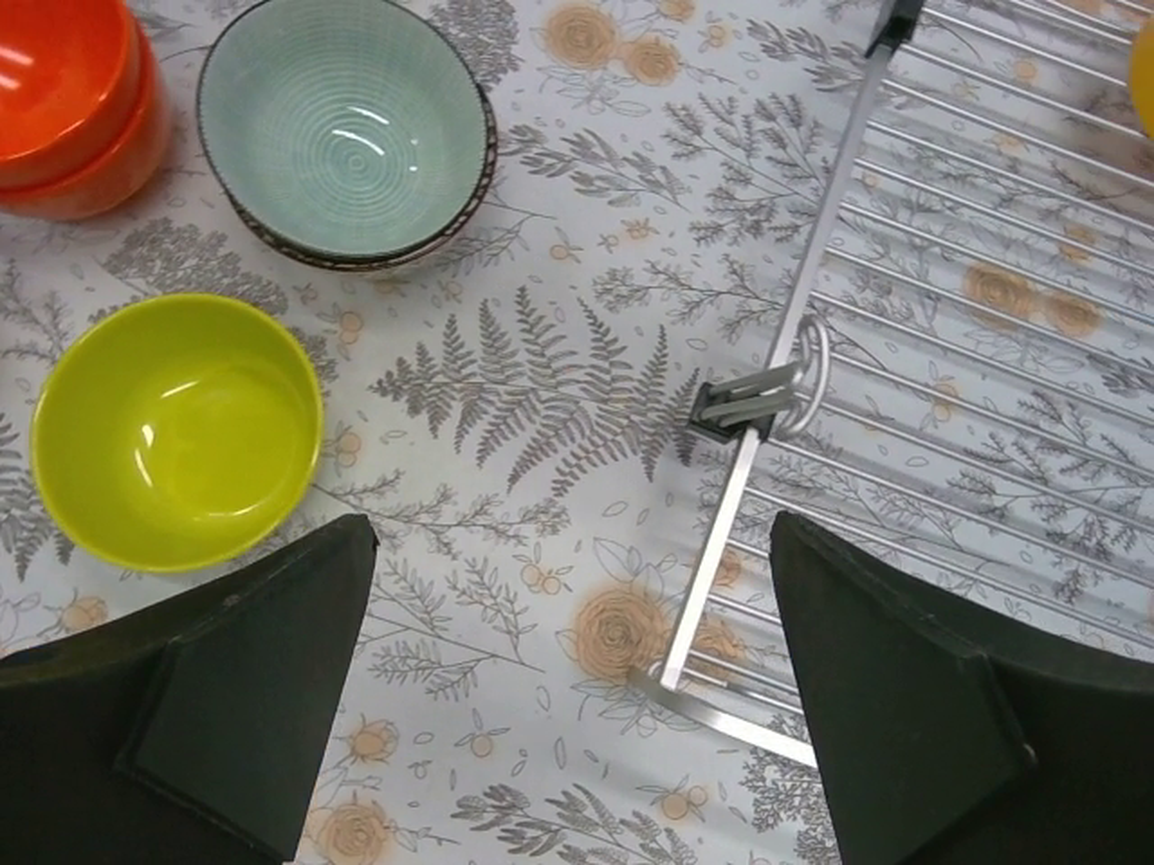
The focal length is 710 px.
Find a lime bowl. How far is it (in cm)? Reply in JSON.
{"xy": [177, 422], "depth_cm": 32.0}
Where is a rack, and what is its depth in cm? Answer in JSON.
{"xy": [979, 247], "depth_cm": 37.2}
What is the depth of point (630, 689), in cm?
31.9
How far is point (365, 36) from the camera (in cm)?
29.8
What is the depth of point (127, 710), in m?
0.07
